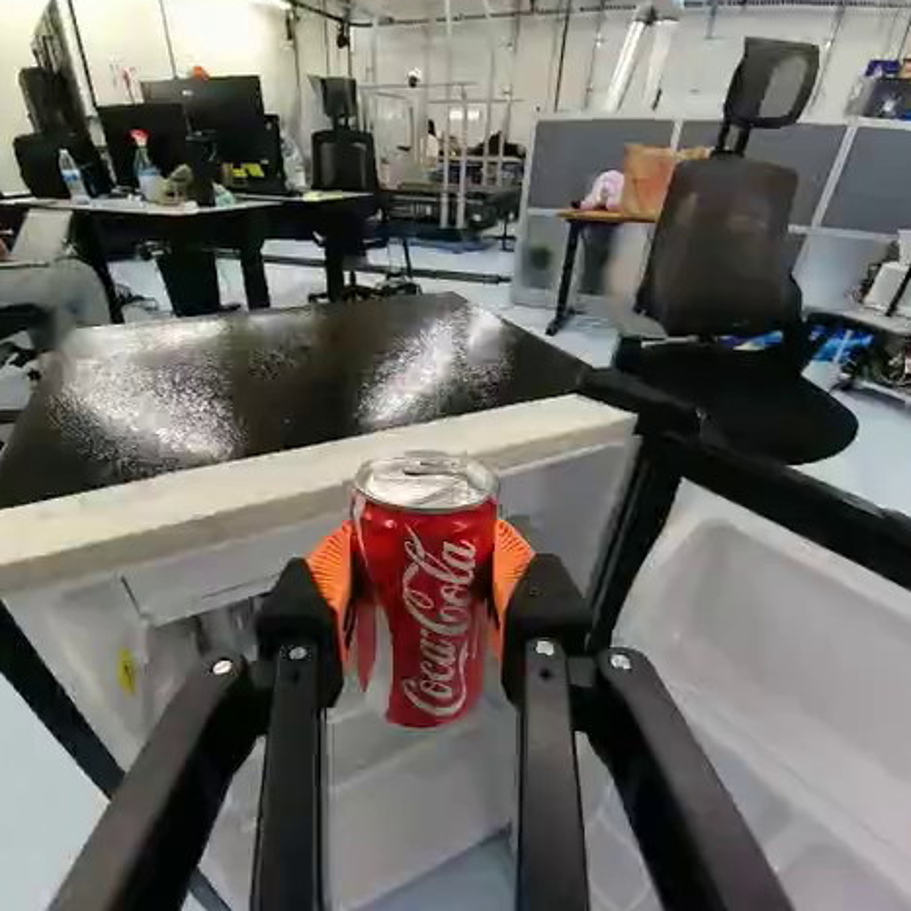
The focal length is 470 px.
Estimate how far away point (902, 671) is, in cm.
26.6
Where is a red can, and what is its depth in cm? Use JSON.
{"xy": [429, 577], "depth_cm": 17.1}
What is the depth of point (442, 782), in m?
0.733
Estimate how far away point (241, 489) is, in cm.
26.9
